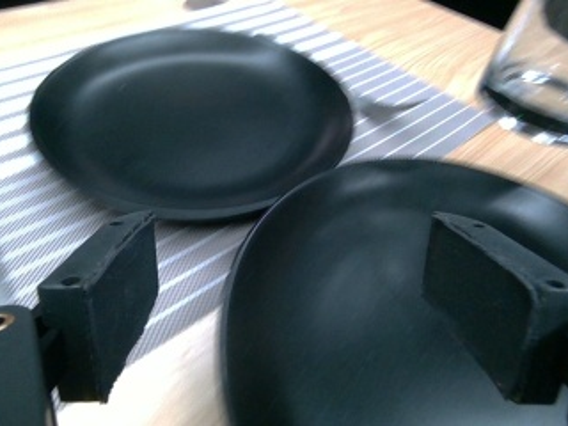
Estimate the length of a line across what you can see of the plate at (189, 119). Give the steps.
True size ≈ 20.0 cm
Edges: (31, 125), (352, 125)
Apparent size = 352 - 31 = 321 px
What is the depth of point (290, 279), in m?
0.177
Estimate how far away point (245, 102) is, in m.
0.292
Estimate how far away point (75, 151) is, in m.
0.233
